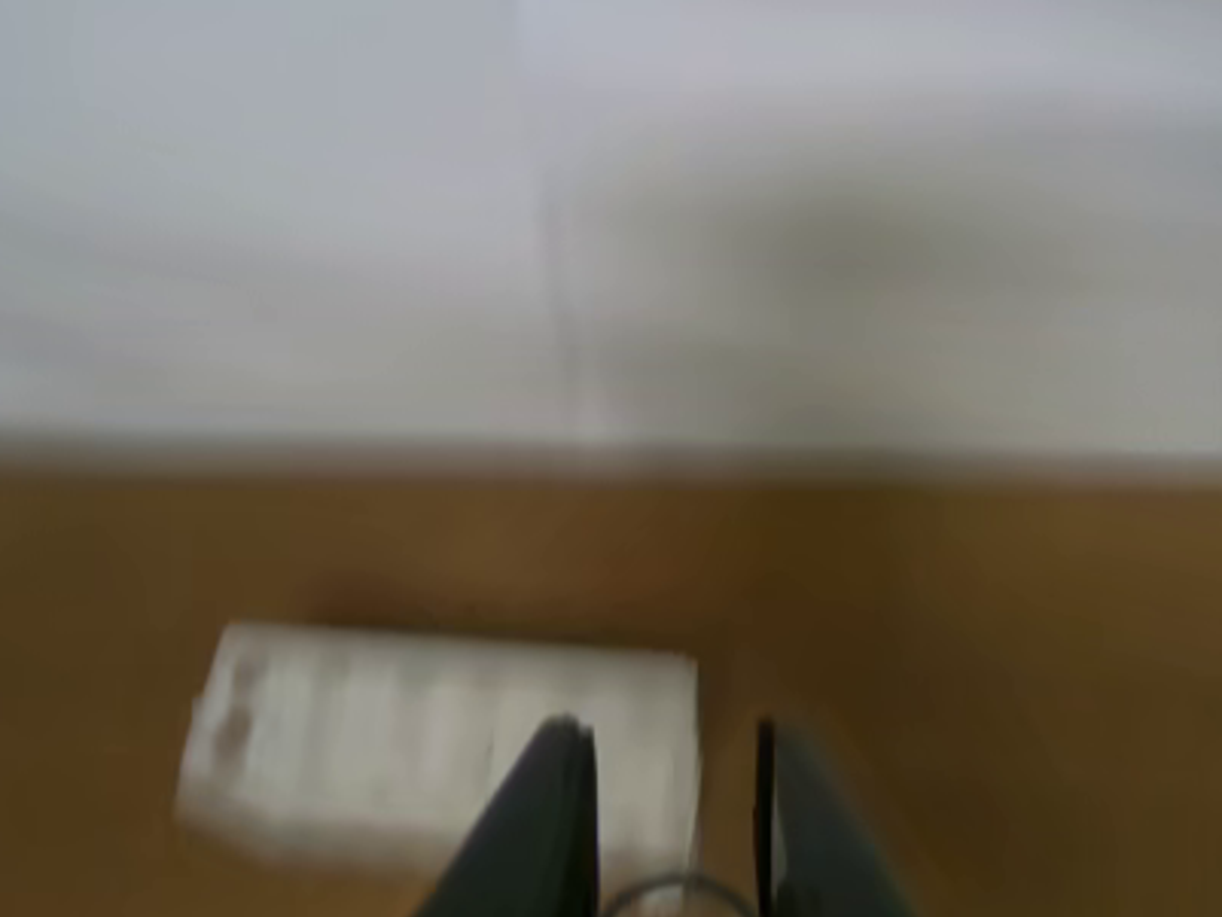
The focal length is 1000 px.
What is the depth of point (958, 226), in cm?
38.0
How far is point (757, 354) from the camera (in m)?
0.446
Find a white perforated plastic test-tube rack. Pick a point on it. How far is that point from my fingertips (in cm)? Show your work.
Where the fingertips would meet: pixel (678, 782), depth ≈ 9.9 cm
White perforated plastic test-tube rack: pixel (364, 726), depth ≈ 35.0 cm
Ahead = object depth − fingertip depth = 35.0 − 9.9 = 25.1 cm
Right of the fingertips ≈ -11.0 cm
Down from the fingertips ≈ 5.8 cm
Total distance = √(ahead² + right² + down²) = √(25.1² + (-11.0)² + 5.8²) = 28.0 cm
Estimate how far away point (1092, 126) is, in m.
0.339
